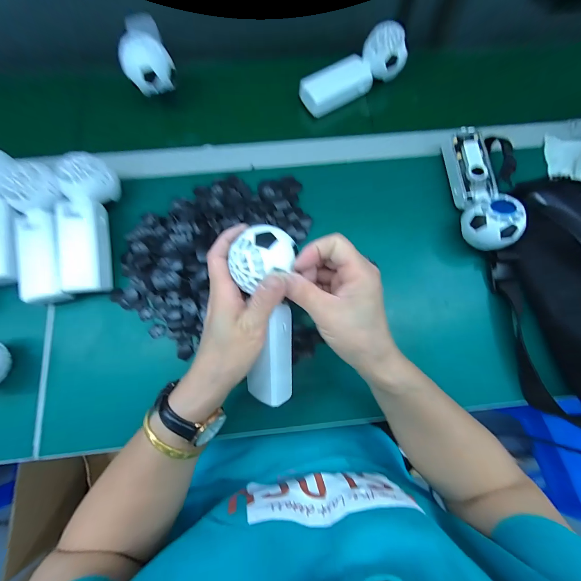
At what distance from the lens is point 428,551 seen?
0.581 ft

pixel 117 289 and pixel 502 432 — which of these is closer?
pixel 117 289

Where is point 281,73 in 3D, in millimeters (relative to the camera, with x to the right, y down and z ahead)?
(-19, -449, 548)

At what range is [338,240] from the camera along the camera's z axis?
8.30 inches

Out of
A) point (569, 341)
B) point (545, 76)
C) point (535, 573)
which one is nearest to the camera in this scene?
point (535, 573)

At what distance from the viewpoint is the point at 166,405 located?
0.216 metres

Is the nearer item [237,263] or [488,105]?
[237,263]

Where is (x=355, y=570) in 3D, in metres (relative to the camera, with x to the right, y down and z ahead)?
(0.042, 0.181, 0.171)

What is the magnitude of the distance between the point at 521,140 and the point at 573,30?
48.9 centimetres

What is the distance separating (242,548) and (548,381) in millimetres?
387

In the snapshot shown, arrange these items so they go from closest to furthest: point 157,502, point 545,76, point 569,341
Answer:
point 157,502 < point 569,341 < point 545,76

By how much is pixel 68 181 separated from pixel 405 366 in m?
0.415

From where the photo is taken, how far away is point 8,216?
0.330 meters

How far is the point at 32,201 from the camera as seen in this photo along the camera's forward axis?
0.317 meters

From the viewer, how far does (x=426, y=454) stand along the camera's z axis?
246 mm

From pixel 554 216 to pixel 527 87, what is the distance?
0.696 metres

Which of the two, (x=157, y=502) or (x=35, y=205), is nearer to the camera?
(x=157, y=502)

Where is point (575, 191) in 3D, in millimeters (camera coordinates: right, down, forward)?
(336, -116, 312)

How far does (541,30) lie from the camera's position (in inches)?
24.89

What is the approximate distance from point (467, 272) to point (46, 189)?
541 millimetres

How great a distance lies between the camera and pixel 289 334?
25.7 cm

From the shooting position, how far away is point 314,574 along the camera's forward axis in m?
0.169

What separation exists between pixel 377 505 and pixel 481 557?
0.078 m
